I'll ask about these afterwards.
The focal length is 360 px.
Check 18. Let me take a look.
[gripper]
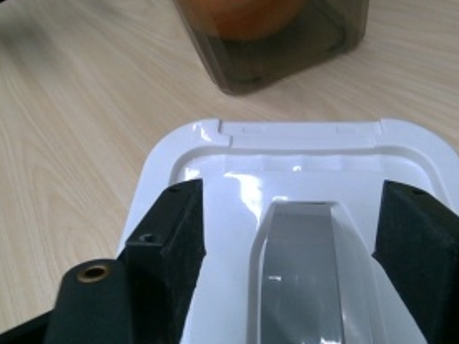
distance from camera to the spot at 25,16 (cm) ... 50.3
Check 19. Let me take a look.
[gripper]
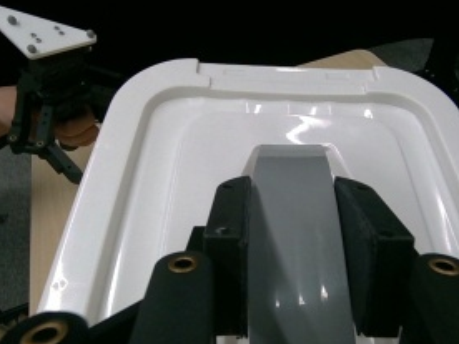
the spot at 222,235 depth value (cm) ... 7.0
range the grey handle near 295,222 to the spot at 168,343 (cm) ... 4.5
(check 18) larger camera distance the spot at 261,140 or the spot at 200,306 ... spot at 261,140
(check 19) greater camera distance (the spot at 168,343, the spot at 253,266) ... spot at 253,266
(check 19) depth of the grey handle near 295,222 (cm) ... 8.5
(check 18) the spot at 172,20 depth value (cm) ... 38.8
